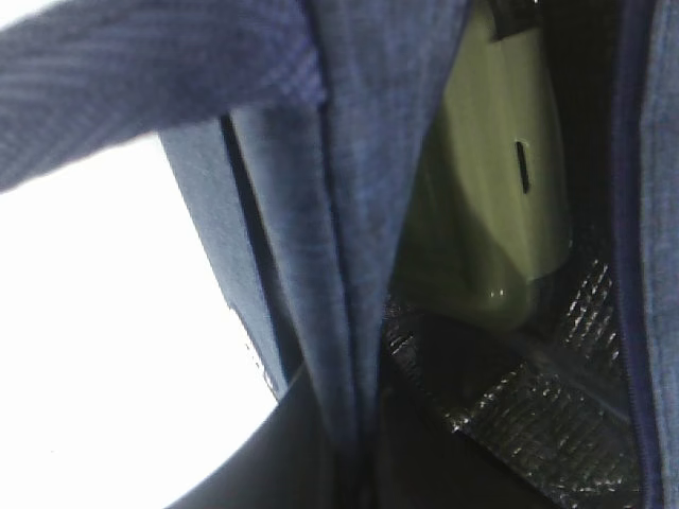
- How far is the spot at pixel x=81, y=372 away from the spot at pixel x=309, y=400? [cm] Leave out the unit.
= 21.4
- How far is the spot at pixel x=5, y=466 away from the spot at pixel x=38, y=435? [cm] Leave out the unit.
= 2.2
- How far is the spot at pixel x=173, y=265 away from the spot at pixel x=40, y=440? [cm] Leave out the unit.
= 11.0
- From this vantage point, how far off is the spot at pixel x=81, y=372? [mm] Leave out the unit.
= 260
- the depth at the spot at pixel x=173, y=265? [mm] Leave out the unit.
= 258
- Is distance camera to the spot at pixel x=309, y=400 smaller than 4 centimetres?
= Nope.
